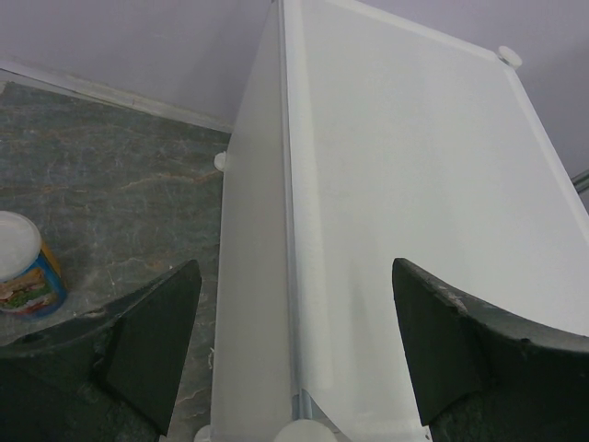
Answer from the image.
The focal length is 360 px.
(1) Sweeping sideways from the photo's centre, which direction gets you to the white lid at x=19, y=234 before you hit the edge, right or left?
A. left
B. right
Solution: A
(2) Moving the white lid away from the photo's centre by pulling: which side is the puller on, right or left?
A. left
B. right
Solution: A
